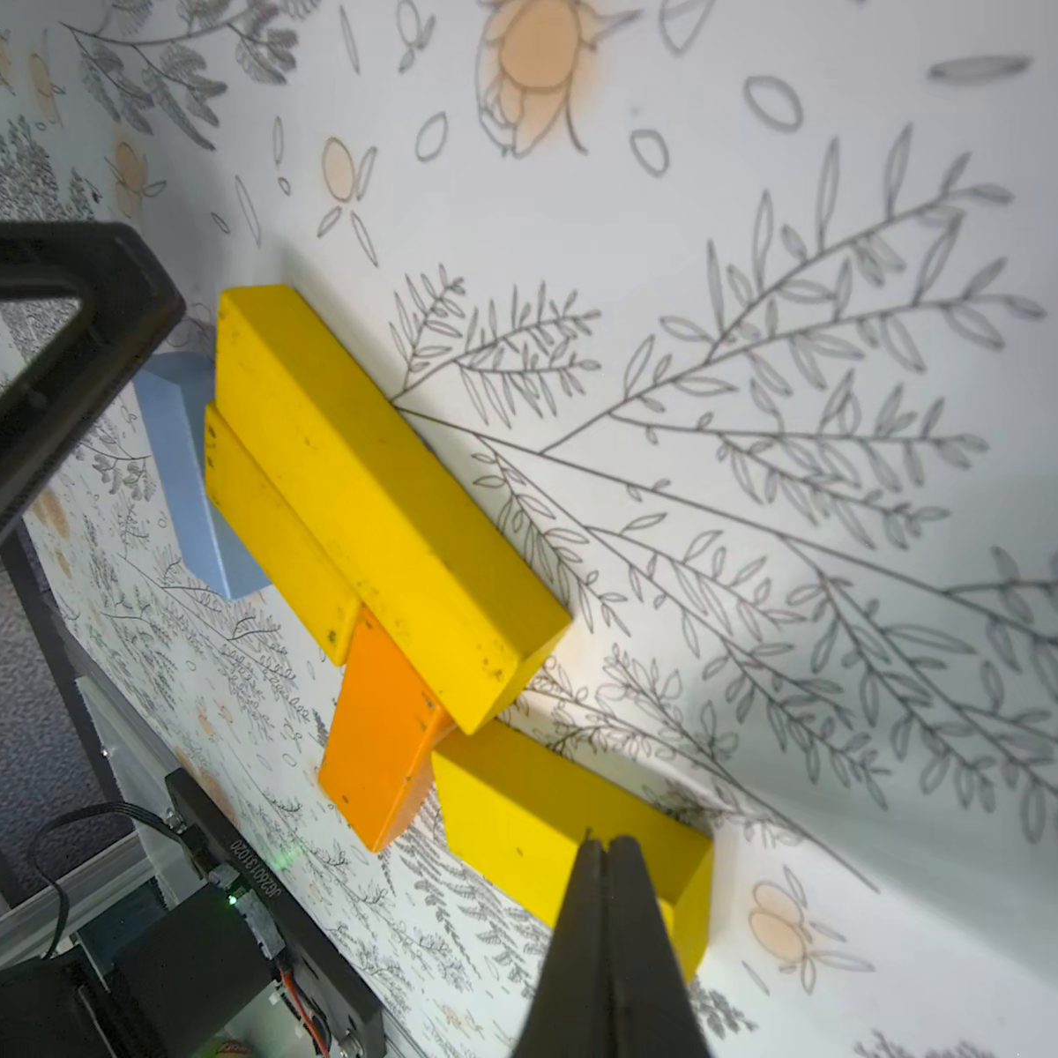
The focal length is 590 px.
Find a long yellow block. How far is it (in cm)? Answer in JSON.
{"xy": [282, 545], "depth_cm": 13.6}
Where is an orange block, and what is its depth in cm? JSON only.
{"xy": [393, 721], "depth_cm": 13.3}
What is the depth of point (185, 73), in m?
0.122
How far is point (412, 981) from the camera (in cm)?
23.5
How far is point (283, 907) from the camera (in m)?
0.308
